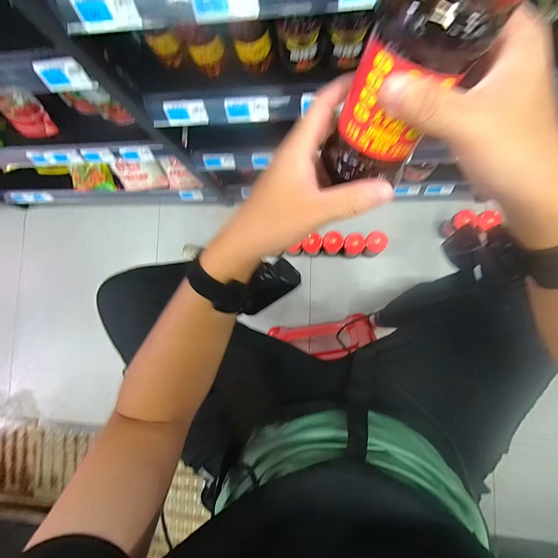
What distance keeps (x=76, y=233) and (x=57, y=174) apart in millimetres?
243

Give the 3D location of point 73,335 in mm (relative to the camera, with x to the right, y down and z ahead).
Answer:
(-863, 235, 1242)

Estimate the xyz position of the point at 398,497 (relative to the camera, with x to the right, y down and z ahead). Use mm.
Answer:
(117, 212, 275)

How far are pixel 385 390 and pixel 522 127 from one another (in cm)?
37.7

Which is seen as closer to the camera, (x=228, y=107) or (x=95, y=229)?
(x=228, y=107)

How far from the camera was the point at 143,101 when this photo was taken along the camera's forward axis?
559mm

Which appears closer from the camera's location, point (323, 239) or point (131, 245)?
point (323, 239)

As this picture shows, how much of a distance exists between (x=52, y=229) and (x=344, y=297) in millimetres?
1211

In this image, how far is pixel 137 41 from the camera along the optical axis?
0.491m

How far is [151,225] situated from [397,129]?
1.194 m

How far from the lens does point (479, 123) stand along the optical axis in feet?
0.502

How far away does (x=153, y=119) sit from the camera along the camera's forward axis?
1.930ft

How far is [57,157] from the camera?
0.786m

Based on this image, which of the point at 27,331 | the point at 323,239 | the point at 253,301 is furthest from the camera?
the point at 27,331

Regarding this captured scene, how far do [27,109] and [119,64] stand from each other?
37.5 cm

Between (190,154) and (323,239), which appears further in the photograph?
(323,239)

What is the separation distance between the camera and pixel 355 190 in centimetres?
20.0

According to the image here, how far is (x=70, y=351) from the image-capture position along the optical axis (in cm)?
123.2

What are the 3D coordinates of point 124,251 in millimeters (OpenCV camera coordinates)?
(-653, -118, 1240)

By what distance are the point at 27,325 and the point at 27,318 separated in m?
0.032

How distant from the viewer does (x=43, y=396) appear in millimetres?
1188

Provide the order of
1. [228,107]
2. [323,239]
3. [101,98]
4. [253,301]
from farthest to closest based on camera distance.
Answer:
[323,239] > [101,98] > [228,107] > [253,301]

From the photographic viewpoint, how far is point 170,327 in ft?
0.881
